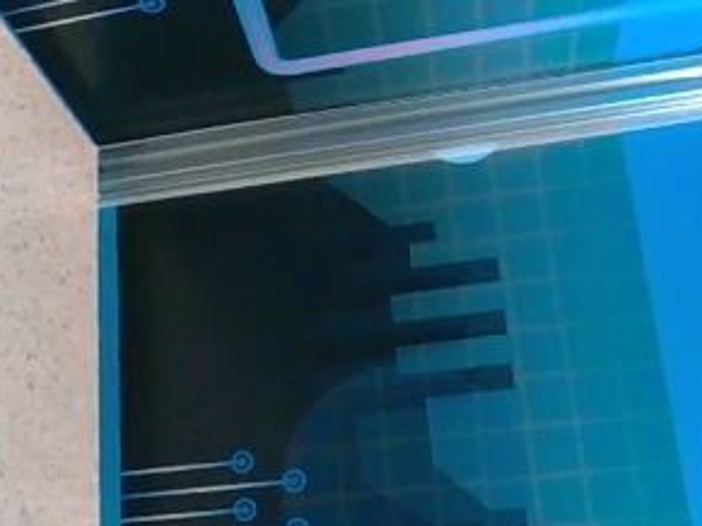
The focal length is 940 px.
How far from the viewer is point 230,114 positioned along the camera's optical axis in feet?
2.546

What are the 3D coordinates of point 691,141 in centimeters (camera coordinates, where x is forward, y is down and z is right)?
(76.7, -9.3, 26.5)

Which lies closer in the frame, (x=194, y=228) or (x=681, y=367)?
(x=681, y=367)

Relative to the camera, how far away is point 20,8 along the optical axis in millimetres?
639

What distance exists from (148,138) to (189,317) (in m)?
0.153

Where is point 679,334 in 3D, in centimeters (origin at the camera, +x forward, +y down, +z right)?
(70.8, 5.4, 24.2)

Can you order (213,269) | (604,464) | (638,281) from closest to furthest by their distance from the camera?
1. (604,464)
2. (638,281)
3. (213,269)

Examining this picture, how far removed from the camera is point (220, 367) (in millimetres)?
747

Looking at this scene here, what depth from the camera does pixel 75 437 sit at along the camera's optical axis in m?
0.617

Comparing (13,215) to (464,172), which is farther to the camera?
(464,172)

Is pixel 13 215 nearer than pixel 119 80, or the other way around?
pixel 13 215

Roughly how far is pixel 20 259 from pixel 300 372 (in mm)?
246

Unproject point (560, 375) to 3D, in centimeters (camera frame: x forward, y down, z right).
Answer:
(70.7, 8.5, 15.6)

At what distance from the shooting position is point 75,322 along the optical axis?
0.652 metres

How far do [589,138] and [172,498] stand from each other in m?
0.437

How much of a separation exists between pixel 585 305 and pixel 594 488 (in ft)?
0.461

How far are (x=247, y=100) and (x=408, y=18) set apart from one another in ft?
0.475

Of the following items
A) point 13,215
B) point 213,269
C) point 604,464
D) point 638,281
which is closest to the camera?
point 13,215

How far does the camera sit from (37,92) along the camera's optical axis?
0.650 metres

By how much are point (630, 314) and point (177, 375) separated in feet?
1.164

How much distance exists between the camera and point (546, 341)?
28.30 inches

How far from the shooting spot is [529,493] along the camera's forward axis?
0.674 m

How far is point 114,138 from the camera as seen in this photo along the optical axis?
78.6 cm
